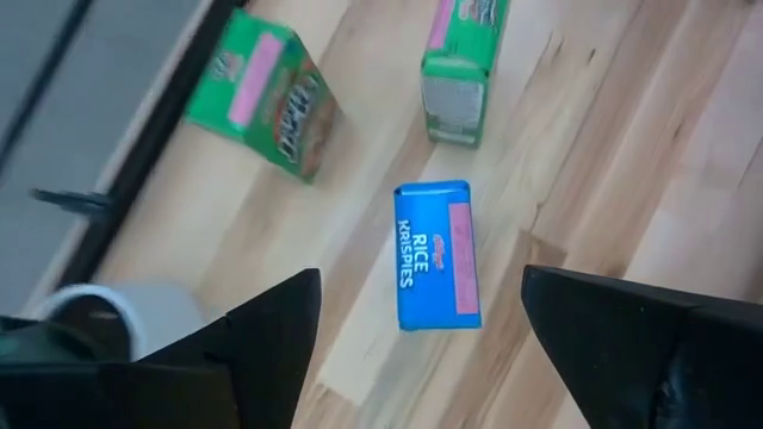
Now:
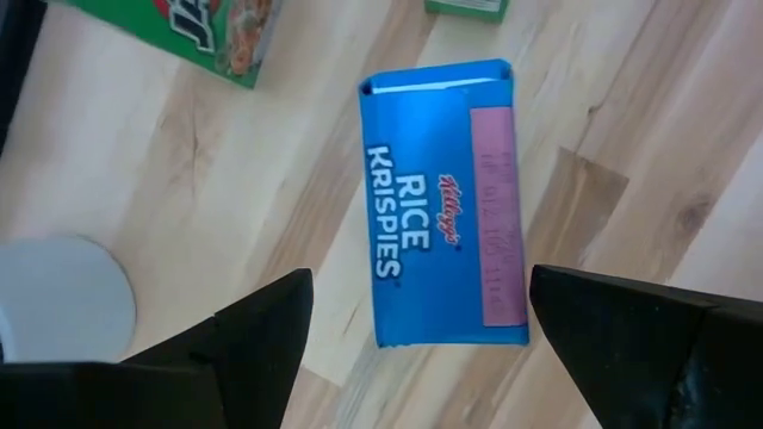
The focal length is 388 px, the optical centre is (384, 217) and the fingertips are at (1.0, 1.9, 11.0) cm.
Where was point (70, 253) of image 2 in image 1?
[167, 291]
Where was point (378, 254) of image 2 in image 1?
[401, 275]
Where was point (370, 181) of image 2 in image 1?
[398, 237]
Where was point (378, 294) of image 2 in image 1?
[400, 298]
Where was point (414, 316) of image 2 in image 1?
[420, 309]
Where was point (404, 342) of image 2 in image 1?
[415, 325]
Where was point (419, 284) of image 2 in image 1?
[423, 291]
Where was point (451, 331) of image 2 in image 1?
[439, 317]
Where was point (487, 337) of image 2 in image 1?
[459, 322]
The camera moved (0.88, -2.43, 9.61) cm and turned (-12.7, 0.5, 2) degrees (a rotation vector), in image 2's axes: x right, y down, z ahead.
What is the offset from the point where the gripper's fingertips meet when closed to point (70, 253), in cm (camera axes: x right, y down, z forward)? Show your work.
Same point in image 1: (167, 291)
Lens distortion: small
Without the rotation = (167, 291) rotated by (12.7, -0.5, -2) degrees = (168, 212)
Parallax in x = 168 - 70 = 98 px
Pixels from centre = 168 - 384 = -216 px
Depth = (focal length * move right - pixels from centre * move ahead) / parallax = (388 * 0.88 - (-216) * 9.61) / 98 = (341.44 - (-2075.76)) / 98 = 2417.2 / 98 = 24.7 cm
Right of the camera: about -20.3 cm
Down from the camera: about 2.3 cm
Offset = (right, down, depth) - fingertips = (-20.3, 2.3, 24.7) - (1.0, 1.9, 11.0) = (-21.3, 0.4, 13.7) cm
Would closing now pinch that exact spot? no
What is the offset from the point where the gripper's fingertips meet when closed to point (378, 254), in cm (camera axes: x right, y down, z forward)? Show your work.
Same point in image 1: (401, 275)
Lens distortion: small
Without the rotation = (401, 275) rotated by (12.7, -0.5, -2) degrees = (398, 188)
Parallax in y = 188 - 254 = -66 px
Pixels from centre = 188 - 217 = -29 px
Depth = (focal length * move down - pixels from centre * move ahead) / parallax = (388 * (-2.43) - (-29) * 9.61) / (-66) = (-942.84 - (-278.69)) / (-66) = -664.15 / (-66) = 10.1 cm
Right of the camera = (x - centre x) * depth / focal length = (378 - 384) * 10.1 / 388 = -0.2 cm
Down from the camera = (y - centre y) * depth / focal length = (254 - 217) * 10.1 / 388 = 1.0 cm
Offset = (right, down, depth) - fingertips = (-0.2, 1.0, 10.1) - (1.0, 1.9, 11.0) = (-1.2, -0.9, -0.9) cm
Would closing now pinch that exact spot? maybe
